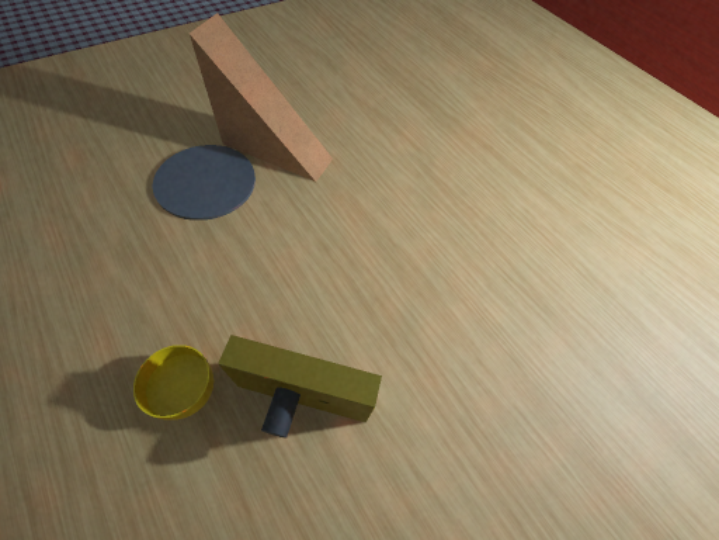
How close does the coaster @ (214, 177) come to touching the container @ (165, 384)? 13.6 cm.
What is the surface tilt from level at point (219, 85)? 90 deg.
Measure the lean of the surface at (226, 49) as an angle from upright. 45 deg.
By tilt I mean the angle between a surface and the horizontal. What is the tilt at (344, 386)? 0 deg.
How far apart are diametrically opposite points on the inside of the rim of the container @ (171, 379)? 5.0 cm.
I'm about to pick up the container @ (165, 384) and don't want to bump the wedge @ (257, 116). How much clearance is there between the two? 21.2 cm.
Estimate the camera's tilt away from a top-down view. 31 deg.
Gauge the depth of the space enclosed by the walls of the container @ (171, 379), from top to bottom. 1.6 cm.
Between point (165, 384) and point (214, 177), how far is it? 21.4 cm.
